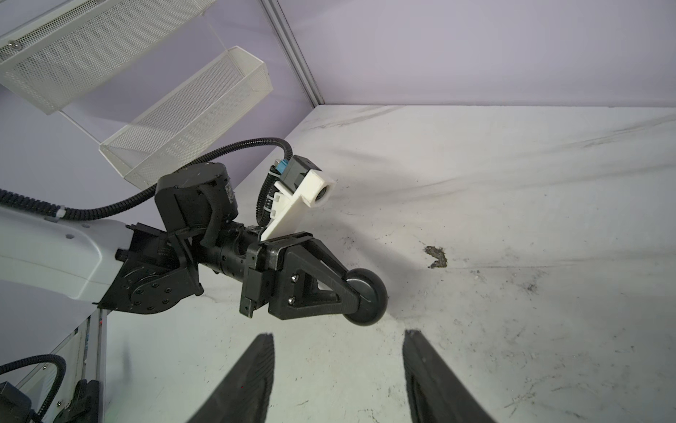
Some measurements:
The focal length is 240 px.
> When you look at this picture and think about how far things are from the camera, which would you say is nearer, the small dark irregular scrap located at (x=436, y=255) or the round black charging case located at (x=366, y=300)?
round black charging case
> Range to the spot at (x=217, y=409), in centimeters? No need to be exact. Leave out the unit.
6
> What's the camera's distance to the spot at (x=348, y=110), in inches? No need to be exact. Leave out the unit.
24
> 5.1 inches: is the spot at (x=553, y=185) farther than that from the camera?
Yep.
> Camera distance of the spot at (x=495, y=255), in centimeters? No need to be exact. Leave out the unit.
26
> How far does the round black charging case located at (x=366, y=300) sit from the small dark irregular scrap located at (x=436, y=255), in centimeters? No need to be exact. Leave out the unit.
11
